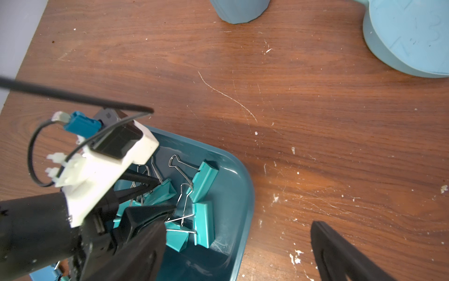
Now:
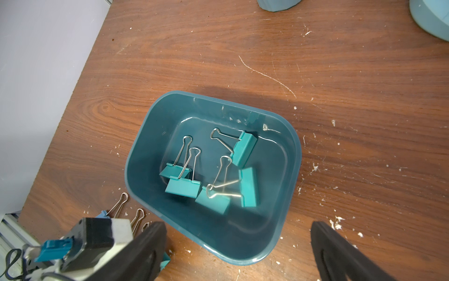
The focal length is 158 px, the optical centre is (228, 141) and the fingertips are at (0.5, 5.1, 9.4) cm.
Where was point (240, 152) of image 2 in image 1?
[200, 184]
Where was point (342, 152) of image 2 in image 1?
[302, 181]
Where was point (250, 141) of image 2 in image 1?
[210, 174]
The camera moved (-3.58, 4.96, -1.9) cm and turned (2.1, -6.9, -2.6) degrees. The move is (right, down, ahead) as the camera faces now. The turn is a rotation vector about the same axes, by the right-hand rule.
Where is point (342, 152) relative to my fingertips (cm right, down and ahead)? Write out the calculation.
Same point in image 1: (302, 181)
Lens distortion: small
Corrected for the turn = (302, 181) rotated by (-2.1, 6.9, 2.6) degrees = (325, 194)
Shift in y = 194 - 152 = 42 px
Pixels from centre = 194 - 141 = 53 px
Depth = (focal length × move down - pixels from centre × move ahead) / shift = (158 × 4.96 - 53 × (-1.9)) / 42 = (783.68 - (-100.7)) / 42 = 884.38 / 42 = 21.1 cm
Right of the camera ≈ 15.4 cm
Down from the camera ≈ 1.4 cm
From the fingertips = (right, down, depth) - fingertips = (15.4, 1.4, 21.1) - (0.5, 5.1, 9.4) = (14.9, -3.7, 11.7) cm
Is that point where the fingertips would close? no
